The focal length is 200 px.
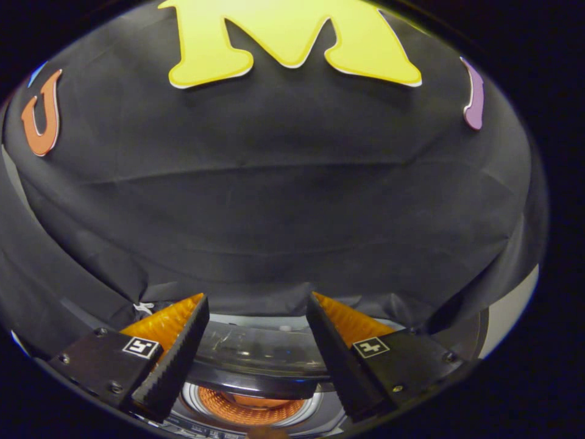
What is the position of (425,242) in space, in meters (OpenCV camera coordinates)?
(0.385, 0.073, 0.461)

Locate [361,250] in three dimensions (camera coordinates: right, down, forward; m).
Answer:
(0.179, 0.088, 0.476)

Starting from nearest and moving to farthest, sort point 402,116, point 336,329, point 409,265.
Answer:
point 336,329, point 402,116, point 409,265

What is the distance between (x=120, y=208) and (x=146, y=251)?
0.687 feet

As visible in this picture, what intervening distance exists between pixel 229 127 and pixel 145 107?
0.16 meters

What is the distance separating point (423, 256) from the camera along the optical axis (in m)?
0.50

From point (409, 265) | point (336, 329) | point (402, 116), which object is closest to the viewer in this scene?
point (336, 329)

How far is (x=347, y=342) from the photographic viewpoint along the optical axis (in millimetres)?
82

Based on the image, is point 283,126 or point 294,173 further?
point 294,173

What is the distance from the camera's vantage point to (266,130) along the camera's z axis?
0.873 ft

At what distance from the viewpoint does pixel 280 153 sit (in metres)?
0.30

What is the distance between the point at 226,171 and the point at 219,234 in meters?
0.19

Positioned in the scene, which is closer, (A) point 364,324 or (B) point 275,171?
(A) point 364,324

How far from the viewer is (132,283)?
71.1cm

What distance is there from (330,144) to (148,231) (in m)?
0.51

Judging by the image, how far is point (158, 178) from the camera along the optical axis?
319mm

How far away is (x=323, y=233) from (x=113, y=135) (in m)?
0.52

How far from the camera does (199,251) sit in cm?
48.4

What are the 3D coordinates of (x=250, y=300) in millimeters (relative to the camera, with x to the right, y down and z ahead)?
(-133, 315, 597)

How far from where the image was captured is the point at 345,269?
0.53 meters

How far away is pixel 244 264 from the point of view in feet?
1.69

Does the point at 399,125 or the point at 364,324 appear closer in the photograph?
the point at 364,324

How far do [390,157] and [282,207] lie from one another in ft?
0.77
